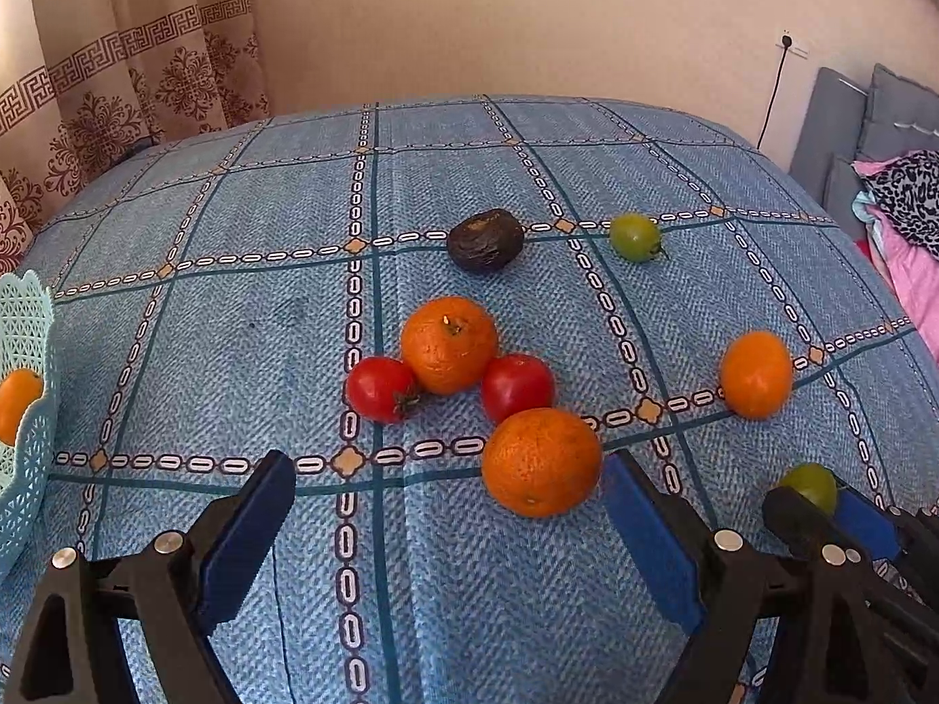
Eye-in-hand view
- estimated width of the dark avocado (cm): 3.8
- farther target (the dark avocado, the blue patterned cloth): dark avocado
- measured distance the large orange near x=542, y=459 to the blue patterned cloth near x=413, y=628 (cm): 7.0
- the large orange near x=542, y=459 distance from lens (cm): 11.7
